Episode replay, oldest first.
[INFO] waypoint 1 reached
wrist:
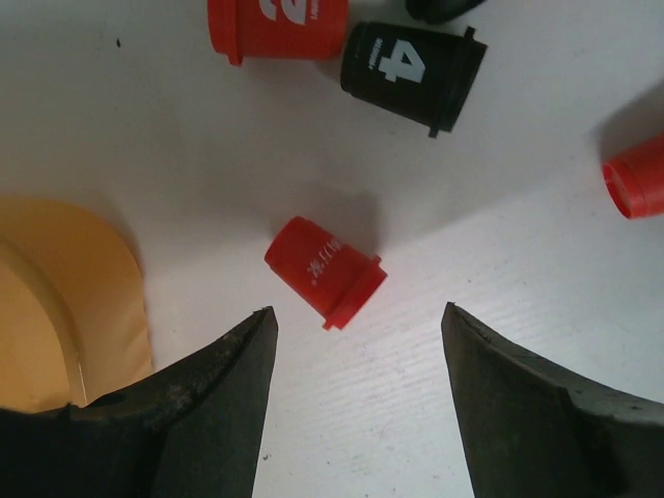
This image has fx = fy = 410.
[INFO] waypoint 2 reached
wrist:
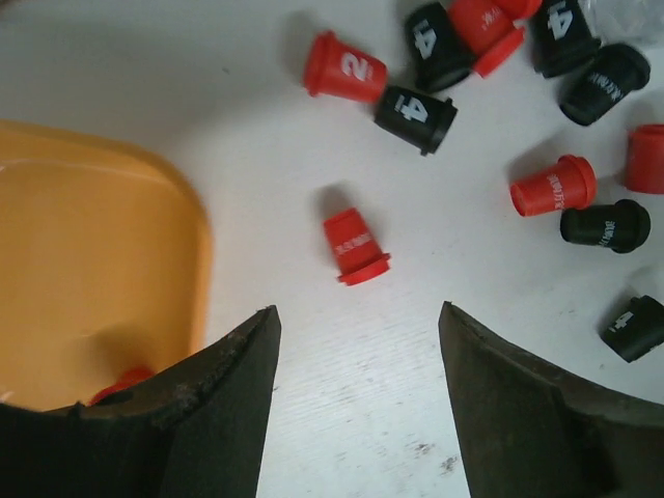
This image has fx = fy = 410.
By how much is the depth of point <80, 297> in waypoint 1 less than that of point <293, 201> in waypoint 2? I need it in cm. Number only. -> 12.0
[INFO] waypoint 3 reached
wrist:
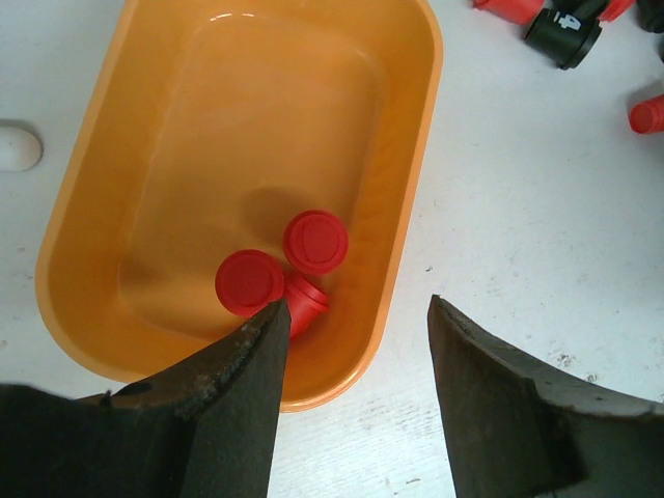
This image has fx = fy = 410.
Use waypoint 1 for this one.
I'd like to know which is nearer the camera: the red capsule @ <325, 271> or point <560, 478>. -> point <560, 478>
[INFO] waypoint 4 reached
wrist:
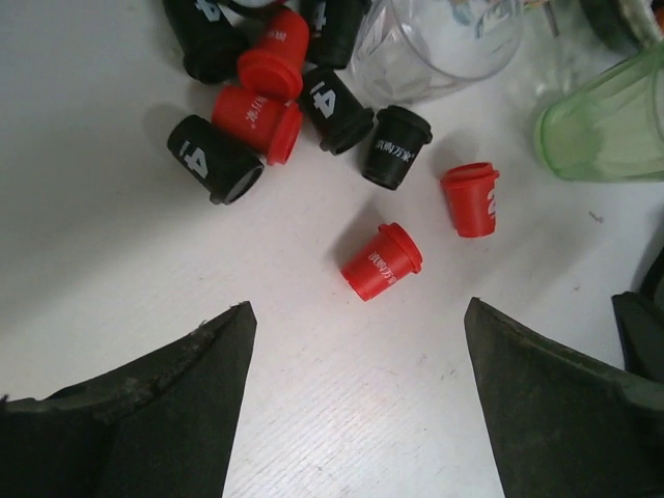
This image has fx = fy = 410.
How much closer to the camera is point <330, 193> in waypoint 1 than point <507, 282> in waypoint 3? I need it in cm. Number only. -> 12.4
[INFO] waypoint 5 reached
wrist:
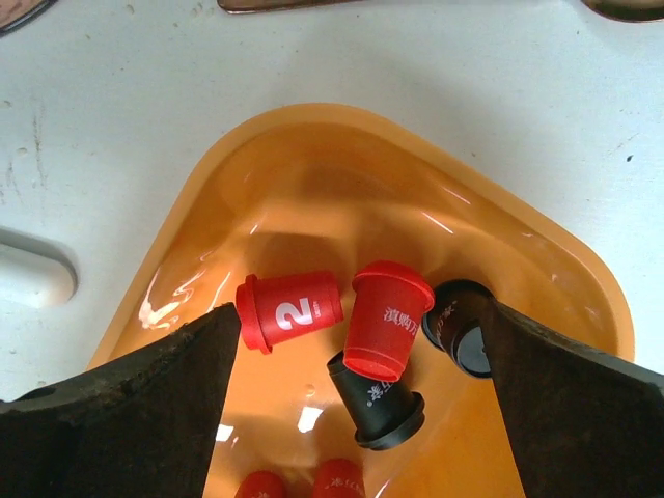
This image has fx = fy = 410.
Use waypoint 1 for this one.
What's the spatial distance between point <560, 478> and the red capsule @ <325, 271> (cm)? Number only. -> 9.8
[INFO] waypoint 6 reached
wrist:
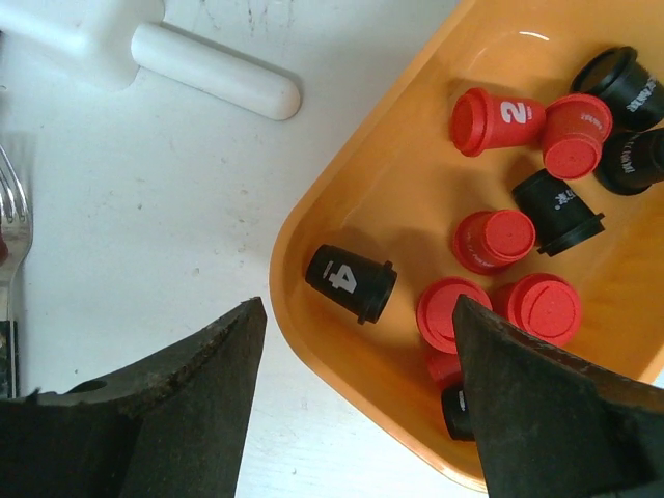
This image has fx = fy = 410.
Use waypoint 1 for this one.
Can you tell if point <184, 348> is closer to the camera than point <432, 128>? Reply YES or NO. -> NO
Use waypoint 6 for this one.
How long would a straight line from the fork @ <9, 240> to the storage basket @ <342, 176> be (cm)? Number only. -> 20.3
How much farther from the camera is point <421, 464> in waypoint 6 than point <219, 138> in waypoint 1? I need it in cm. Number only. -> 6.6
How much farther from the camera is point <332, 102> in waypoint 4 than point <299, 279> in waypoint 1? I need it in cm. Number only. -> 6.7
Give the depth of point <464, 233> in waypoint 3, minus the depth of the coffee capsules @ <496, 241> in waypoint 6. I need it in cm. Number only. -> 9.2
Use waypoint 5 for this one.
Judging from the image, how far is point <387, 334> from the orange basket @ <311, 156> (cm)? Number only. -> 8.4
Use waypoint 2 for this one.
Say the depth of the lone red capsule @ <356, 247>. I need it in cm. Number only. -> 23.7
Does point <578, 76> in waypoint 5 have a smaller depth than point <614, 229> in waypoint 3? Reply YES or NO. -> YES
